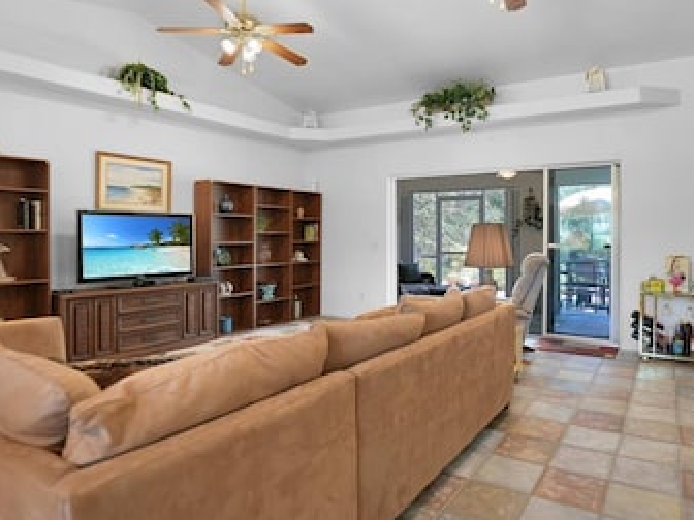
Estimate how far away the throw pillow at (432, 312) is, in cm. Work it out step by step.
Edge pixels: (398, 309), (465, 303)
True span ≈ 35.1 cm
Apparent span = √((465 - 398)² + (309 - 303)²) = 67 px
Focal length ≈ 490 px
Distance = focal length · true span / apparent span = 490 · 35.1 / 67 = 256.7 cm
